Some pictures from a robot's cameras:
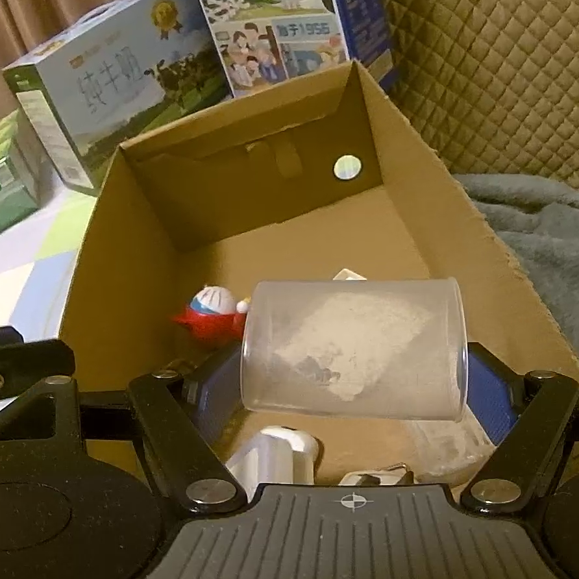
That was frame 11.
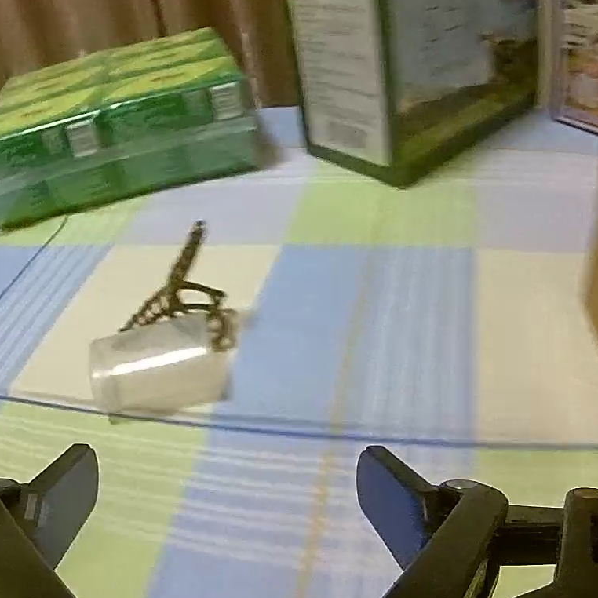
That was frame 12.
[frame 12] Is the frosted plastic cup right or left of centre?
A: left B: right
A
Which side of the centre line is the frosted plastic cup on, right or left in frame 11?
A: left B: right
B
